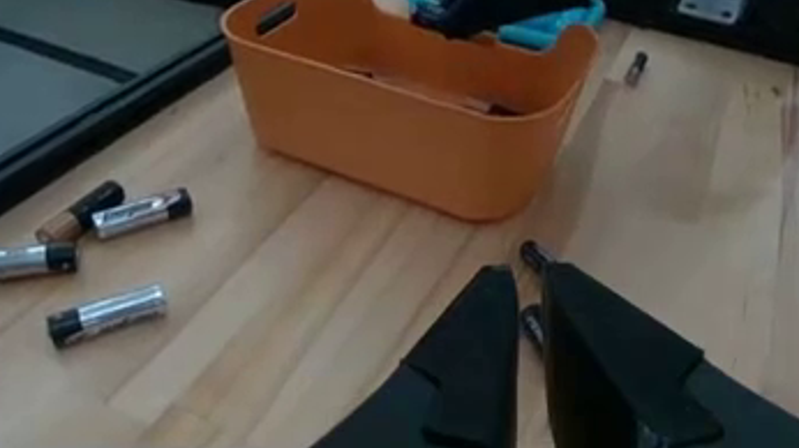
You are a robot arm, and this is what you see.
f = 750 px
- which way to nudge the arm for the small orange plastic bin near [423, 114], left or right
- left
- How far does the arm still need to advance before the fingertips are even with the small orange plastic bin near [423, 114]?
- 271 mm
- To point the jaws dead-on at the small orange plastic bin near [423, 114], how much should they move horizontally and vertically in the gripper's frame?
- left by 25 mm, down by 48 mm
